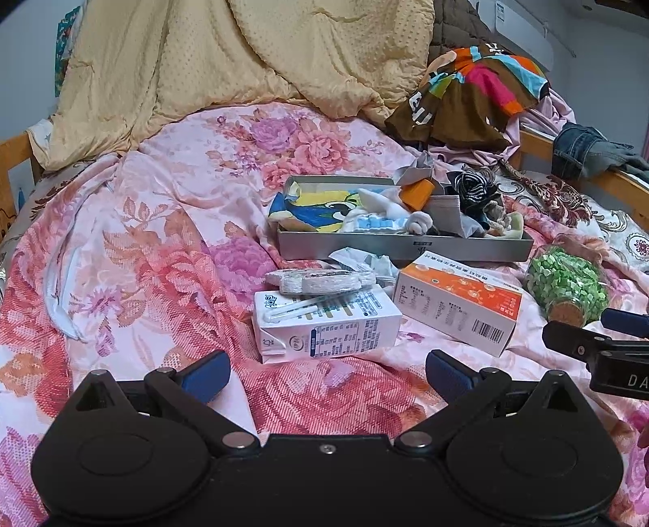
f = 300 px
Find the depth of the point at column 578, row 251. [inches] Answer: 13 inches.
between the point at column 253, row 264 and the point at column 167, row 500 which is further from camera Answer: The point at column 253, row 264.
farther from camera: the point at column 284, row 21 or the point at column 475, row 365? Answer: The point at column 284, row 21.
Does the point at column 238, row 176 or the point at column 532, row 421 sit farther from the camera? Answer: The point at column 238, row 176.
